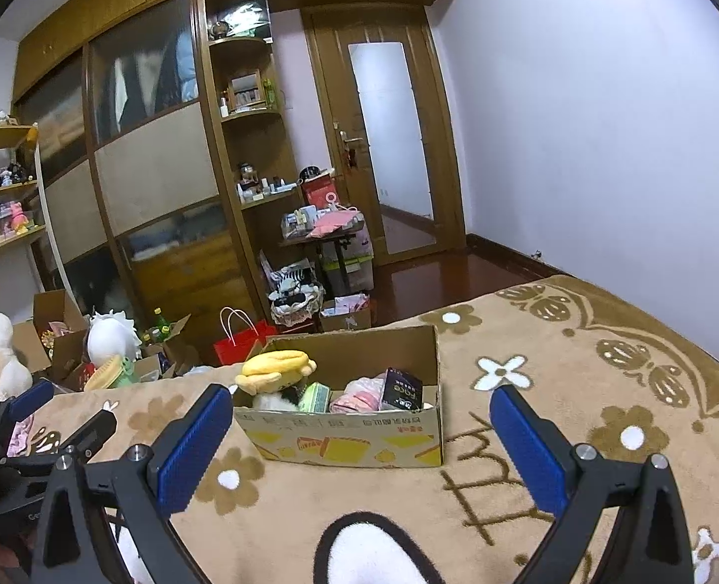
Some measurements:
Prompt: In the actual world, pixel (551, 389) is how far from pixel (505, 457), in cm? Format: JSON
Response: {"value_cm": 12.6}

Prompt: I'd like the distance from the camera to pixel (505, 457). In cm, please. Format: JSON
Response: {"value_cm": 28.7}

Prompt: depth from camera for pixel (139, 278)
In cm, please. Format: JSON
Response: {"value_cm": 134.5}

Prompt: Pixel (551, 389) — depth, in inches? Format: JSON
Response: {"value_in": 13.7}

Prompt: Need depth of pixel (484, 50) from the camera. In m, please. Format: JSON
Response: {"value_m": 1.332}

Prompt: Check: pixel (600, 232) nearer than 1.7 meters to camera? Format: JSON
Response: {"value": true}

